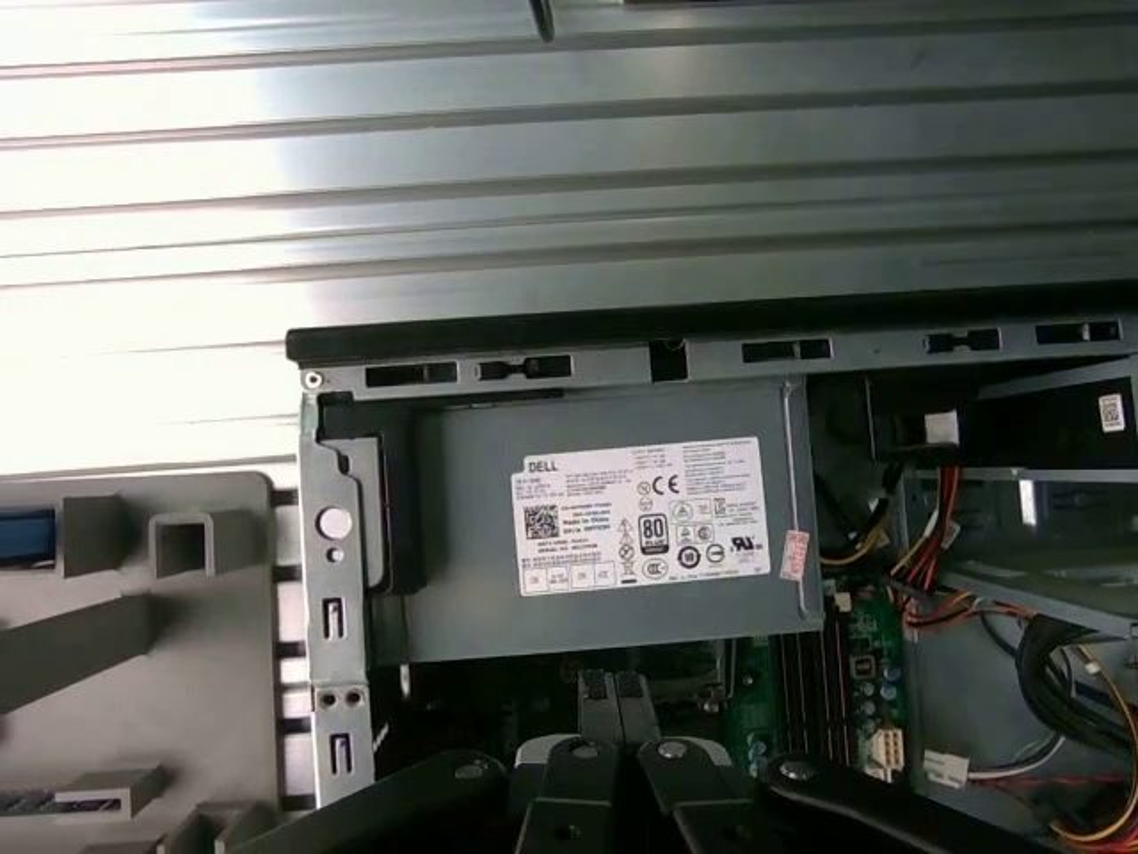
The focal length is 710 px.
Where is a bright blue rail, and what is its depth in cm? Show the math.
Position in the image: (24, 534)
Endpoints: (28, 509), (28, 568)
Size in pixels = 568 − 509 = 59 px
Physical size ≈ 2.6 cm
Distance = focal length × physical size ÷ size in pixels = 710 × 2.6 ÷ 59 = 31.3 cm
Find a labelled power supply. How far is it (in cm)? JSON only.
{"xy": [607, 527], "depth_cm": 21.6}
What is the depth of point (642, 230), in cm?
38.2
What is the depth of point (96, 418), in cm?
36.9
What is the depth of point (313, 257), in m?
0.38
